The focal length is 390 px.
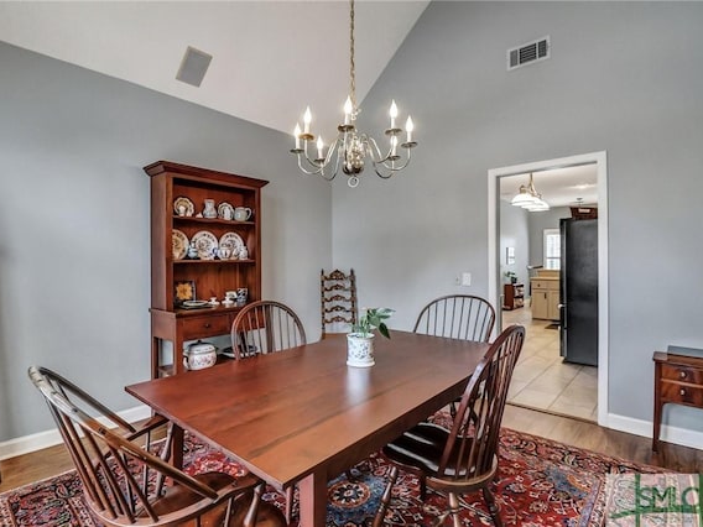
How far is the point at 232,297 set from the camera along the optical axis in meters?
3.39

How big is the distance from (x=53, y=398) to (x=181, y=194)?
2.49 meters

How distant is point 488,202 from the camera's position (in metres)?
3.51

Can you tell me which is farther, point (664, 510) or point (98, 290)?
point (98, 290)

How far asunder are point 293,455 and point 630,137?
10.4 feet

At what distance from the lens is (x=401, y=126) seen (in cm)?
405

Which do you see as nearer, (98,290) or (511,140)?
(98,290)

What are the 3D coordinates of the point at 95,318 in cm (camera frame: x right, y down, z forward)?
(-186, 40, 277)

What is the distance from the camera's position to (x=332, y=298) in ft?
14.6

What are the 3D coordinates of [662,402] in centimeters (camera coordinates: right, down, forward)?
(196, 88, 255)

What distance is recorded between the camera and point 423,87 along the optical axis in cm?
387

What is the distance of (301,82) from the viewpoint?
3.69 meters

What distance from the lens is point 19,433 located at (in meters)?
2.44

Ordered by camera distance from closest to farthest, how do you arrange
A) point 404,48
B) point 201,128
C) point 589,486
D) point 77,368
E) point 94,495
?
point 94,495 → point 589,486 → point 77,368 → point 201,128 → point 404,48

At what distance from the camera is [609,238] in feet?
9.74

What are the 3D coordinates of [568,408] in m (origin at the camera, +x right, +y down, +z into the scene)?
(1.81, 1.21, 3.33)

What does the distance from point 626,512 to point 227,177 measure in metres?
3.32

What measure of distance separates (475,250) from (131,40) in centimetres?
317

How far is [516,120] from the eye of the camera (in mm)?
3370

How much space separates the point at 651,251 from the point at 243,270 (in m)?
3.22

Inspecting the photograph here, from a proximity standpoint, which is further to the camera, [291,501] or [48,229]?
[48,229]

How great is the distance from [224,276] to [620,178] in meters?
3.27

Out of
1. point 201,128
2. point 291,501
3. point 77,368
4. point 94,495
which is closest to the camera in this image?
point 94,495
